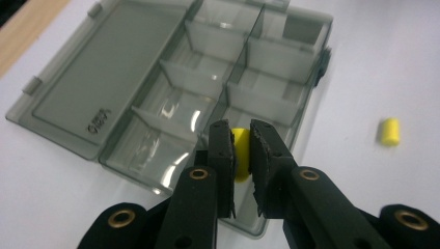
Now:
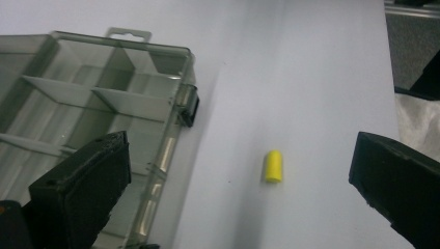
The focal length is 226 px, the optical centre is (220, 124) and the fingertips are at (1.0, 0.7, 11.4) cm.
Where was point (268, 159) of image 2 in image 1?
[387, 124]
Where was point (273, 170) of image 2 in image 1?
[393, 133]
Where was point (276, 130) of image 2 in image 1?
[392, 101]
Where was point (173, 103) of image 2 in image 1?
[317, 60]
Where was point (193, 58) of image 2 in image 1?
[332, 26]
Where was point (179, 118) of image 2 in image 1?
[316, 74]
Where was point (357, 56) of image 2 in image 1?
out of view
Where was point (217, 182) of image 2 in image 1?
[335, 136]
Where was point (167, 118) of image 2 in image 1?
[312, 72]
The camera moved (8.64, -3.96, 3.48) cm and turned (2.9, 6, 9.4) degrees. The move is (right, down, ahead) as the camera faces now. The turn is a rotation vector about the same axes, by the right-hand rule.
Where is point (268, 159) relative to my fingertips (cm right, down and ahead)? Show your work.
In image 1: (387, 124)
Lens distortion: small
Corrected for the turn = (387, 124) rotated by (-2.9, -6, -9.4) degrees = (352, 111)
Disparity in x = 352 - 268 = 84 px
Pixels from centre = 352 - 220 = 132 px
Depth = (focal length * move right - pixels from centre * move ahead) / disparity = (226 * 8.64 - 132 * 3.48) / 84 = (1952.64 - 459.36) / 84 = 1493.28 / 84 = 17.8 cm
Right of the camera = (x - centre x) * depth / focal length = (268 - 220) * 17.8 / 226 = 3.8 cm
Down from the camera = (y - centre y) * depth / focal length = (159 - 124) * 17.8 / 226 = 2.8 cm
Offset = (right, down, depth) - fingertips = (3.8, 2.8, 17.8) - (1.0, 0.7, 11.4) = (2.8, 2.1, 6.4) cm
Is that point where the fingertips would close? no
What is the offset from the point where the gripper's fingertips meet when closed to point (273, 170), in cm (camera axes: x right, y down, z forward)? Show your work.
In image 1: (393, 133)
Lens distortion: small
Corrected for the turn = (393, 133) rotated by (-2.9, -6, -9.4) degrees = (358, 119)
Disparity in x = 358 - 273 = 85 px
Pixels from centre = 358 - 220 = 138 px
Depth = (focal length * move right - pixels from centre * move ahead) / disparity = (226 * 8.64 - 138 * 3.48) / 85 = (1952.64 - 480.24) / 85 = 1472.4 / 85 = 17.3 cm
Right of the camera = (x - centre x) * depth / focal length = (273 - 220) * 17.3 / 226 = 4.1 cm
Down from the camera = (y - centre y) * depth / focal length = (170 - 124) * 17.3 / 226 = 3.5 cm
Offset = (right, down, depth) - fingertips = (4.1, 3.5, 17.3) - (1.0, 0.7, 11.4) = (3.1, 2.8, 5.9) cm
Is that point where the fingertips would close? no
